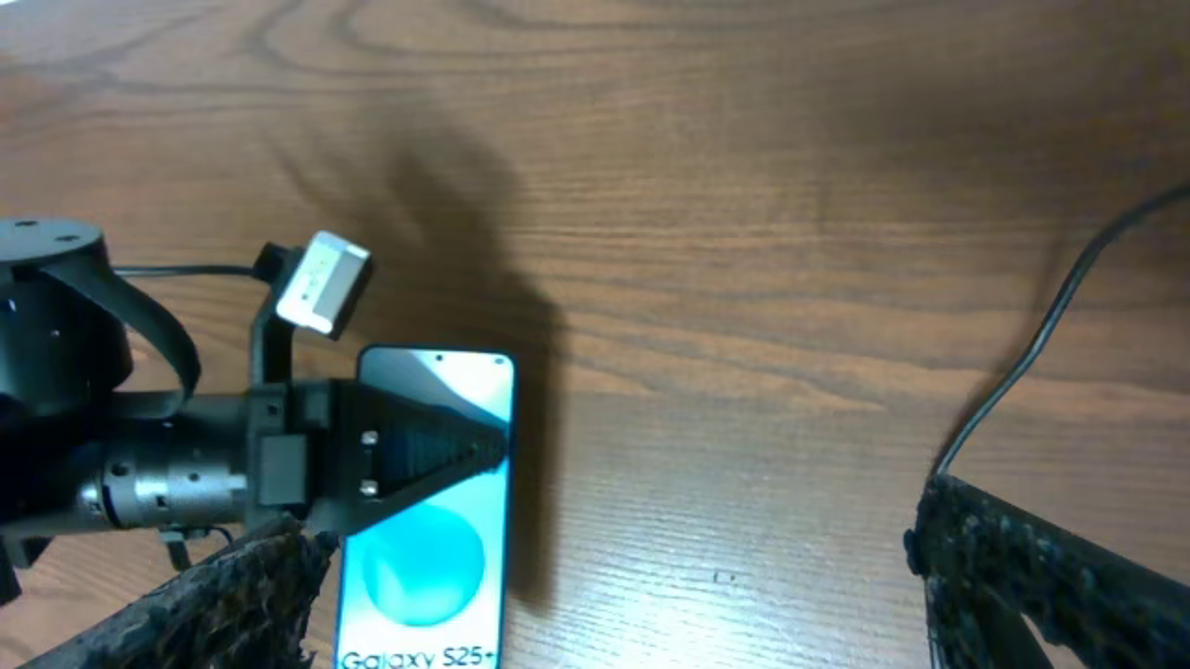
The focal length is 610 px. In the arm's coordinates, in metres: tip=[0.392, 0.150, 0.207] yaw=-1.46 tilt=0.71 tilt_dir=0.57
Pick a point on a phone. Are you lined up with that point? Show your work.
Phone: pixel (423, 560)
Where the gripper would land if lowered straight down: (747, 485)
Offset right in the picture ≈ -0.144 m
Offset up in the picture ≈ -0.035 m
Picture right, in the arm's axes = (cos(yaw), sin(yaw)) = (cos(-1.46), sin(-1.46)) = (0.111, -0.994)
Picture up, in the arm's axes = (-sin(yaw), cos(yaw)) = (0.994, 0.111)
Move = offset right * picture right + offset up * picture up = -0.144 * (0.111, -0.994) + (-0.035) * (0.994, 0.111) = (-0.051, 0.139) m
Goal = tip + move = (0.392, 0.150) + (-0.051, 0.139) = (0.341, 0.289) m
Distance to move = sqrt((-0.051)^2 + 0.139^2) = 0.148 m
Lined up (within 0.02 m)? 0.148 >= 0.02, so no
